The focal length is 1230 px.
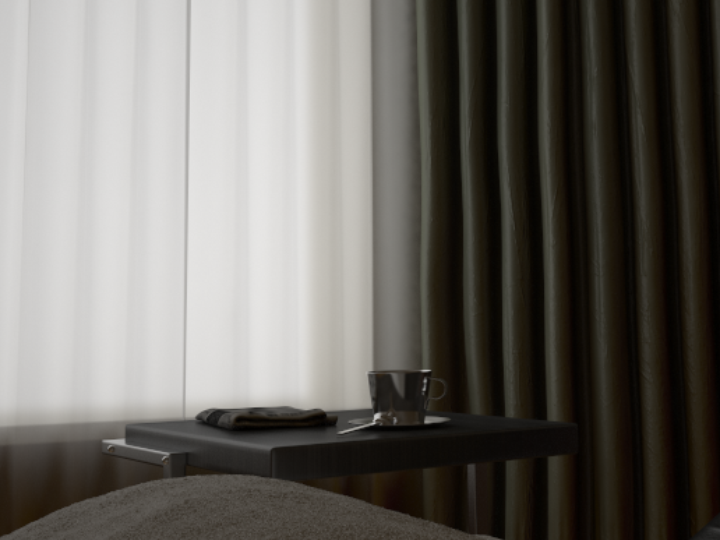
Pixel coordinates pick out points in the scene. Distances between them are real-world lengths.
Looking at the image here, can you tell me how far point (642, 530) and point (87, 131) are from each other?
1423 mm

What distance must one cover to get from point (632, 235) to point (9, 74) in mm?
1351

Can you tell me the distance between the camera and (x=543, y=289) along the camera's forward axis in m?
2.72

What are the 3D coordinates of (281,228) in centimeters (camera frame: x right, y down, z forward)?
(-17, -9, 275)

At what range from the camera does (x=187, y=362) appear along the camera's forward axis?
269 centimetres

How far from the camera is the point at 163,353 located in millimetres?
2644

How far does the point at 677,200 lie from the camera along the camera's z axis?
258cm

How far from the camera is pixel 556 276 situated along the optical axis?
8.58 feet

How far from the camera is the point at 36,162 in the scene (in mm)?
2554

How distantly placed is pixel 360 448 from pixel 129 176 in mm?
1196

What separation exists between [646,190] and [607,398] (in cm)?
44

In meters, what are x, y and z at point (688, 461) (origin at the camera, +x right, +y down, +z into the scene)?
(0.68, 0.40, 2.56)

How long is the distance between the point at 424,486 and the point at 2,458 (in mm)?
887

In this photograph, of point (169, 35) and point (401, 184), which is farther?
point (401, 184)

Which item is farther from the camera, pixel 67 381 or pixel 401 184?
pixel 401 184

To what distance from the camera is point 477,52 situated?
2733mm

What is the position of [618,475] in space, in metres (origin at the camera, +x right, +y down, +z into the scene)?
(0.53, 0.42, 2.56)

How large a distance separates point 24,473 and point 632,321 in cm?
128

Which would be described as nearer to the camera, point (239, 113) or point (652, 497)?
point (652, 497)

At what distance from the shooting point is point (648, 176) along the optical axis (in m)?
2.57

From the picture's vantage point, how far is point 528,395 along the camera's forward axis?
2.65 meters
